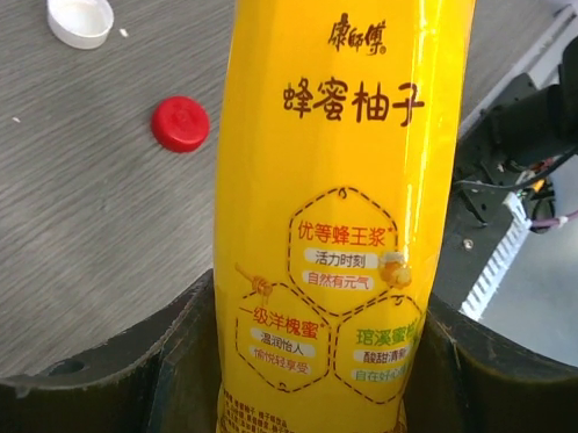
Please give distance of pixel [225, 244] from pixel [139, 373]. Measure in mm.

32 millimetres

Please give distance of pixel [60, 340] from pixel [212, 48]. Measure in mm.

195 millimetres

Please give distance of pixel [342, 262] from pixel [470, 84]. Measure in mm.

415 millimetres

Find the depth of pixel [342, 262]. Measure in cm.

8.6 centimetres

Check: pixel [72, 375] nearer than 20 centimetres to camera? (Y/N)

Y

